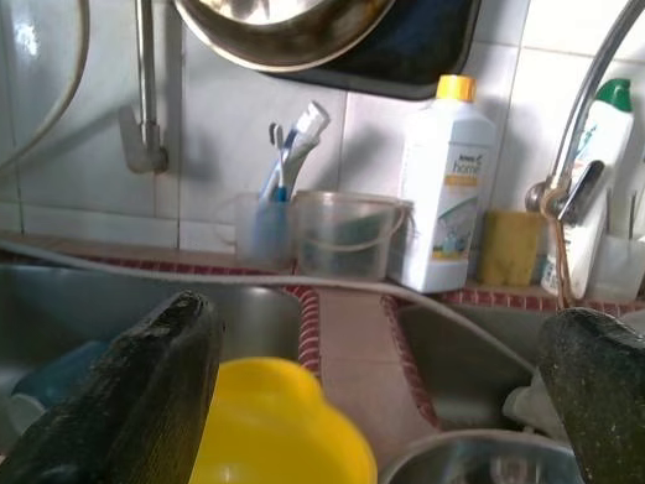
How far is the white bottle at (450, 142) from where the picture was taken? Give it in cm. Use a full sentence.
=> Looking through the camera, the white bottle at (450, 142) is about 49.3 cm away.
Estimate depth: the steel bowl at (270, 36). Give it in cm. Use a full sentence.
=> In camera coordinates, the steel bowl at (270, 36) has a depth of 49.0 cm.
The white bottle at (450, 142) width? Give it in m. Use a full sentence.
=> The breadth of the white bottle at (450, 142) is about 0.084 m.
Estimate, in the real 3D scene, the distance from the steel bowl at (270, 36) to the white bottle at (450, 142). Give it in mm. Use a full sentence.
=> The steel bowl at (270, 36) and the white bottle at (450, 142) are 205 mm apart.
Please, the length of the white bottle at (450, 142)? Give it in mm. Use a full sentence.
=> Along its longest axis, the white bottle at (450, 142) measures 221 mm.
